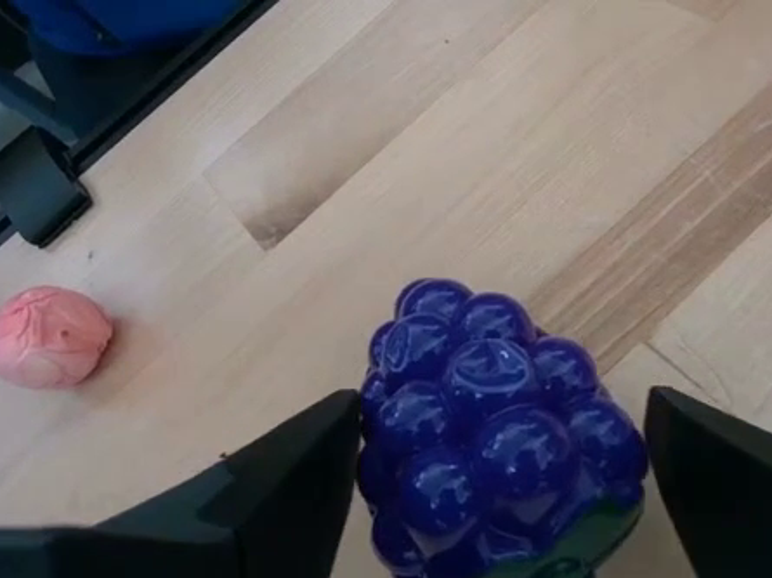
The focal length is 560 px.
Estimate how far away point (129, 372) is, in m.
0.158
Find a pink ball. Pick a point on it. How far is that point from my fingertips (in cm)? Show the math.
Where the fingertips would meet: at (500, 410), depth ≈ 10.9 cm
Pink ball: at (52, 327), depth ≈ 15.0 cm
Forward = object depth - fingertip depth = 15.0 - 10.9 = 4.1 cm
Right of the fingertips ≈ -11.6 cm
Down from the fingertips ≈ -1.5 cm
Total distance = √(forward² + right² + down²) = √(4.1² + (-11.6)² + (-1.5)²) = 12.4 cm
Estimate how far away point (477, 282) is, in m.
0.138
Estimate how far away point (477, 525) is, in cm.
7.7
